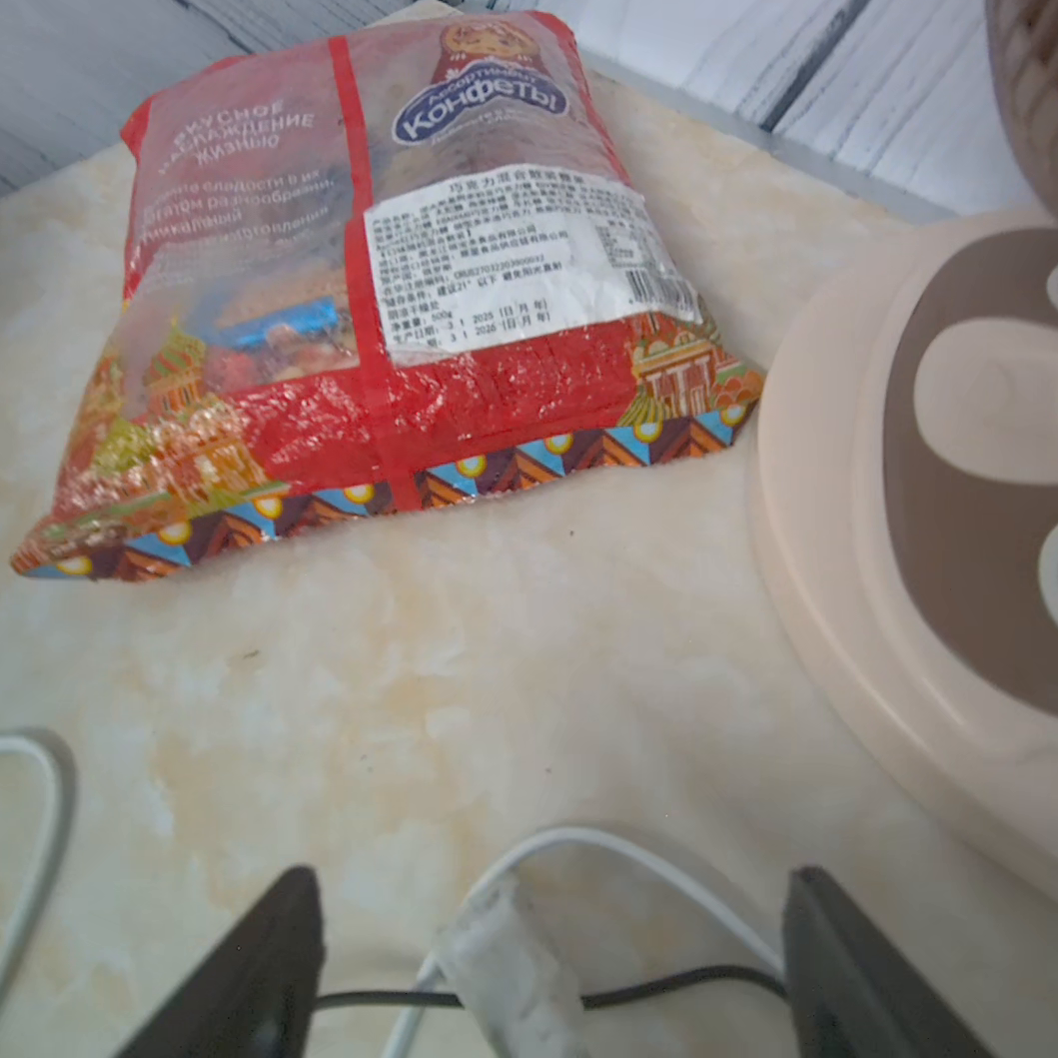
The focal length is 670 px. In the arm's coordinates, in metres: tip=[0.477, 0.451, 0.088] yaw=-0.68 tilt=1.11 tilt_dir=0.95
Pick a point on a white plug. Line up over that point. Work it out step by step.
White plug: pixel (514, 970)
Going straight down, the gripper lands at: (594, 925)
Gap right in the picture ≈ -0.017 m
Gap up in the picture ≈ -0.007 m
Picture right, in the arm's axes = (cos(yaw), sin(yaw)) = (cos(-0.68), sin(-0.68)) = (0.778, -0.629)
Picture up, in the arm's axes = (-sin(yaw), cos(yaw)) = (0.629, 0.778)
Move = gap right × picture right + gap up × picture up = -0.017 × (0.778, -0.629) + (-0.007) × (0.629, 0.778) = (-0.018, 0.005) m
New position = tip + move = (0.477, 0.451) + (-0.018, 0.005) = (0.459, 0.456) m
Distance to move = √((-0.018)² + 0.005²) = 0.019 m
Already lined up (within 0.02 m)? 0.019 < 0.02, so yes
